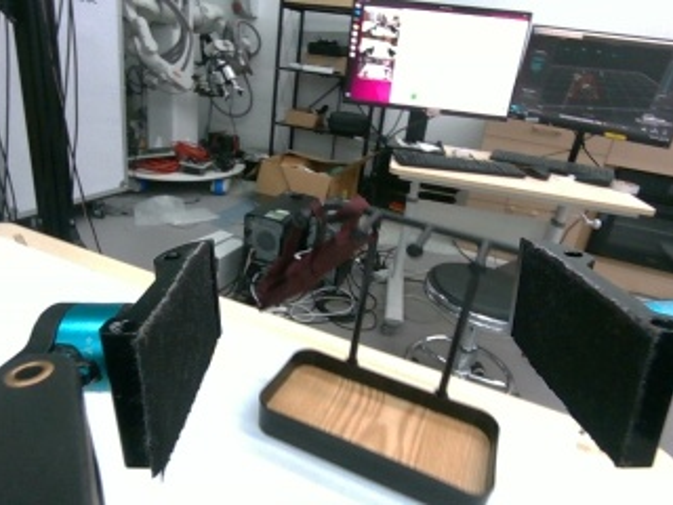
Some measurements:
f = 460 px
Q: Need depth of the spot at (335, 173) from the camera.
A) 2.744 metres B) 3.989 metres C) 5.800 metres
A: A
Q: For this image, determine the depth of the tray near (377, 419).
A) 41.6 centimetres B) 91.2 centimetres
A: A
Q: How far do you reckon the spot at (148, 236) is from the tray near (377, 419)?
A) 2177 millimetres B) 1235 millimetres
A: A
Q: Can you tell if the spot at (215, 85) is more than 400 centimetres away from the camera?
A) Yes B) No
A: B
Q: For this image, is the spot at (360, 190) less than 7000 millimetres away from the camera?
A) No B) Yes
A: B
